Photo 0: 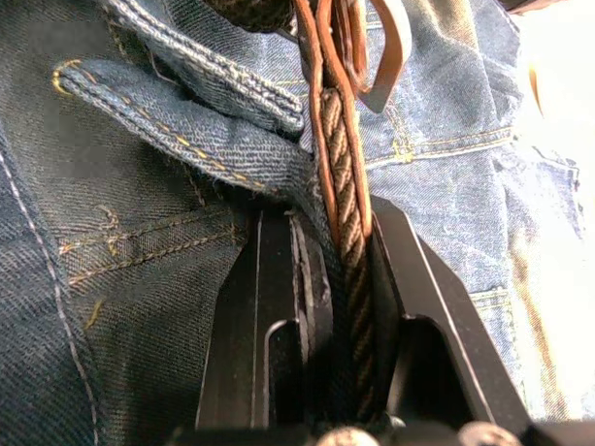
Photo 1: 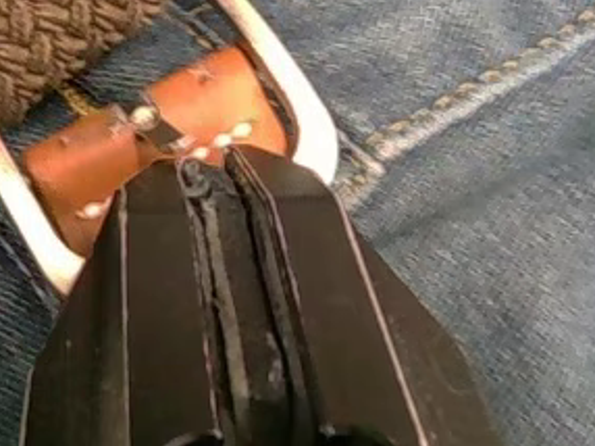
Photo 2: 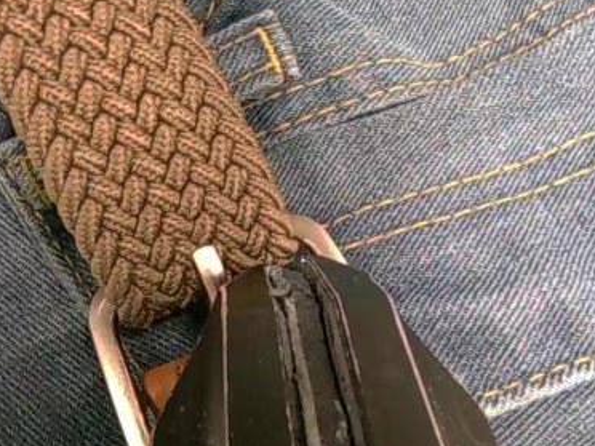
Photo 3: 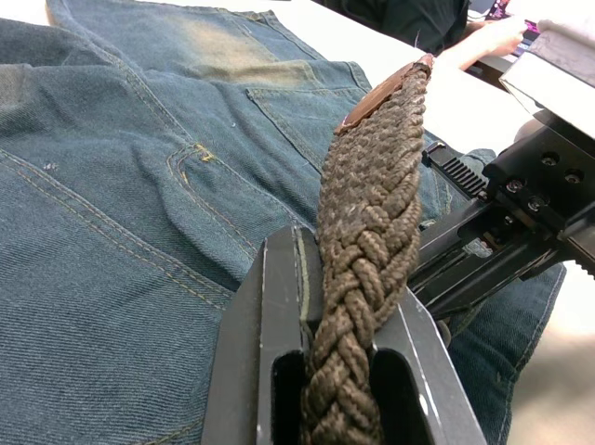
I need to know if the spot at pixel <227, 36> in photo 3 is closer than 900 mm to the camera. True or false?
true
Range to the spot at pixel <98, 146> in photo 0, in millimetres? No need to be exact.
94 mm
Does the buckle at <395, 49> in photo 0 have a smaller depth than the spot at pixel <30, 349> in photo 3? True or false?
true
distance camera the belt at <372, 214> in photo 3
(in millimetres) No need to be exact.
65 mm
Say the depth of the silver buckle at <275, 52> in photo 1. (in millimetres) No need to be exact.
110 mm
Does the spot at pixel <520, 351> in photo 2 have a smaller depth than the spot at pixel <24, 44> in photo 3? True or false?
true
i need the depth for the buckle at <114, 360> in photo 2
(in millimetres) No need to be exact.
86 mm
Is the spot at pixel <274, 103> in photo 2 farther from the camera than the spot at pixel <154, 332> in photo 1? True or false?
true
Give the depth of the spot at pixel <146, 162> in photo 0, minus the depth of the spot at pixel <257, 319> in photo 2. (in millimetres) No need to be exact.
26 mm
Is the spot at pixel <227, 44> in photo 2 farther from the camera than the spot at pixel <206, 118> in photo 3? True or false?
false
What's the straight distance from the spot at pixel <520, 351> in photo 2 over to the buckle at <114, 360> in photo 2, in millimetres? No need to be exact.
62 mm
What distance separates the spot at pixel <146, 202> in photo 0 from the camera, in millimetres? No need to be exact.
95 mm
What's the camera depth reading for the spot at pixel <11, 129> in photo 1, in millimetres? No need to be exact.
99 mm
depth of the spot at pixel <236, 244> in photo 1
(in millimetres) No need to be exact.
75 mm
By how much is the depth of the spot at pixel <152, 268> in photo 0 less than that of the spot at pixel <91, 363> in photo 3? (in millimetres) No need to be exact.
53 mm
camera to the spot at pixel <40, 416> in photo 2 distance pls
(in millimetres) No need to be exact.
91 mm
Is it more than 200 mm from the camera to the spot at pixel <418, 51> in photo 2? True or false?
false
